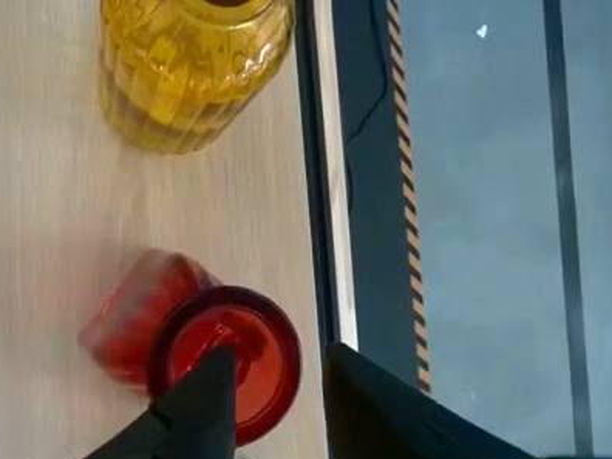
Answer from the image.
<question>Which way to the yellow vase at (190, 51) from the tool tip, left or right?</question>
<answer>left</answer>
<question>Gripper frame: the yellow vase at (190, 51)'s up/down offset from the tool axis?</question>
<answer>6.7cm up</answer>
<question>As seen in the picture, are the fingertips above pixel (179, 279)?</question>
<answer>no</answer>
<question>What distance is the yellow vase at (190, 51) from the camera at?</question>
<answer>14.5cm</answer>
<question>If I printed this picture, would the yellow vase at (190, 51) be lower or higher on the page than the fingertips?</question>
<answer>higher</answer>
